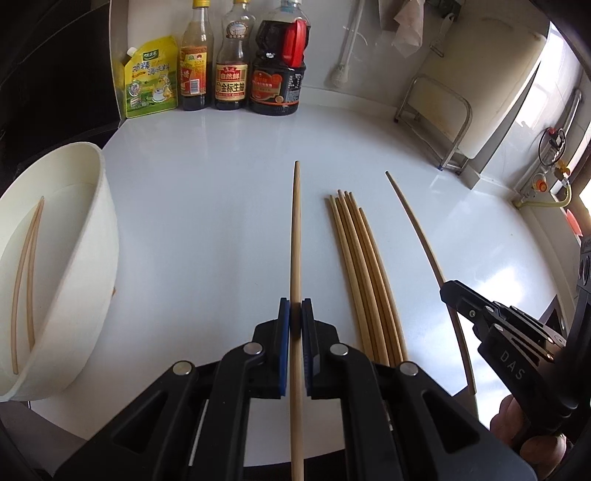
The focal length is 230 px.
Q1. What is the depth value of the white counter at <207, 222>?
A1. 22cm.

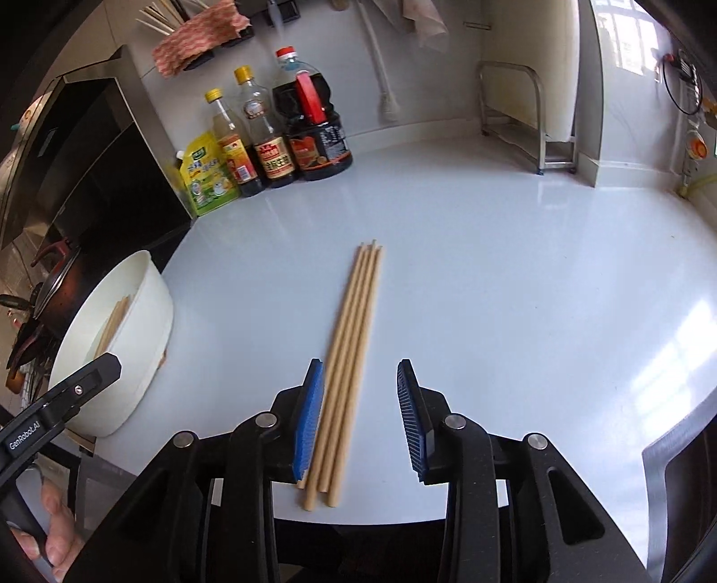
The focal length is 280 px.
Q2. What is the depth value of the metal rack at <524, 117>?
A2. 29cm.

